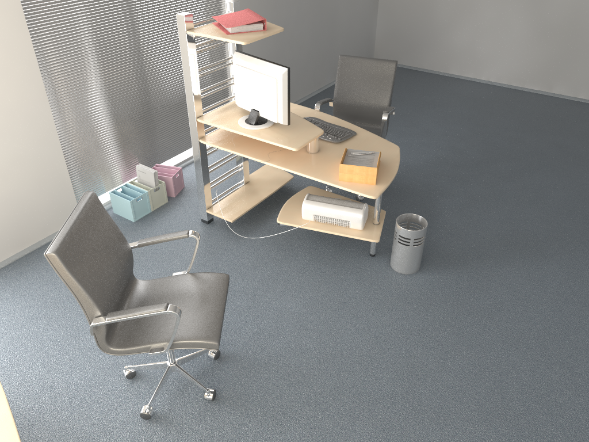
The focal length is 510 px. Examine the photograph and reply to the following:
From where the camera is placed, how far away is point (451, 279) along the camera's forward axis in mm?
3476

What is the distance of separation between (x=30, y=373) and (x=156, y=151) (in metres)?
2.30

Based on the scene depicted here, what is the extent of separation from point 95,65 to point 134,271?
157cm

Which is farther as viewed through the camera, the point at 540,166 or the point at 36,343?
the point at 540,166

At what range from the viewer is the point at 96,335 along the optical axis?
7.45 ft

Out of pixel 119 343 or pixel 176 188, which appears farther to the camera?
pixel 176 188

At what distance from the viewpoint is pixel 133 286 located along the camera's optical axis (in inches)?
105

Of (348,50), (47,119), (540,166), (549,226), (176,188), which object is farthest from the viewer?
(348,50)

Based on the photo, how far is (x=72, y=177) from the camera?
393cm

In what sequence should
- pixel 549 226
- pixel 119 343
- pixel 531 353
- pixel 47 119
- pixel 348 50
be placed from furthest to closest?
pixel 348 50
pixel 549 226
pixel 47 119
pixel 531 353
pixel 119 343

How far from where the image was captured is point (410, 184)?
4.55m

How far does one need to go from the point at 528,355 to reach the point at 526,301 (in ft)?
1.56

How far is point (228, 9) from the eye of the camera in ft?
11.5

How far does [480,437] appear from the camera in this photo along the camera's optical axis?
2.51 metres

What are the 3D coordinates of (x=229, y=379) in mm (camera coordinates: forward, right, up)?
(2788, -354, -866)

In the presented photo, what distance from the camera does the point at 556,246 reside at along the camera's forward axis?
3797 mm

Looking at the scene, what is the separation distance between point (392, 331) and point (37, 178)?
2.65 m

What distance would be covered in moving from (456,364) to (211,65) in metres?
2.48

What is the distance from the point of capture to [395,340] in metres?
3.03

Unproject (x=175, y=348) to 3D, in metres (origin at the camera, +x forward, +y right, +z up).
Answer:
(2.32, -0.54, -0.58)

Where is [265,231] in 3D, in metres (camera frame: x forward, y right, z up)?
(3.95, -0.22, -0.08)

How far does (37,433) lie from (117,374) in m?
0.46
